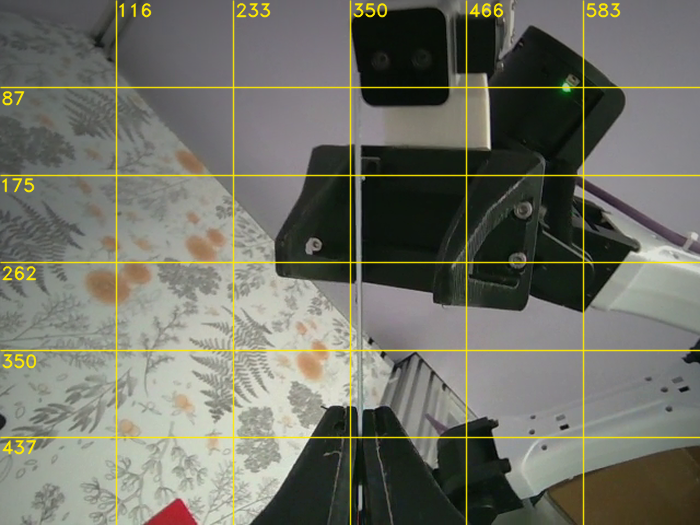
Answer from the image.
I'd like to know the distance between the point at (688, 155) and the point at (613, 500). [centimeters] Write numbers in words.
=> Fifty-four centimetres
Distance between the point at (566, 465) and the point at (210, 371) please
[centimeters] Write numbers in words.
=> Thirty-five centimetres
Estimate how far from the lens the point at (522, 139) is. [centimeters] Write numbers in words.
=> Twenty-six centimetres
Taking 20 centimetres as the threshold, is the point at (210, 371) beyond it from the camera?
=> Yes
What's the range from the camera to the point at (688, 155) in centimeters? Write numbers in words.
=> Sixty-one centimetres
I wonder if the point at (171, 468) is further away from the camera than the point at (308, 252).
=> Yes
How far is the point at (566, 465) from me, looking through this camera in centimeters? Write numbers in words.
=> Forty-two centimetres
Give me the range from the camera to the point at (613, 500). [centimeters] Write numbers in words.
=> Seventy-six centimetres
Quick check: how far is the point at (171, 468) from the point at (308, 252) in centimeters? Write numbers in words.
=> Twenty-nine centimetres
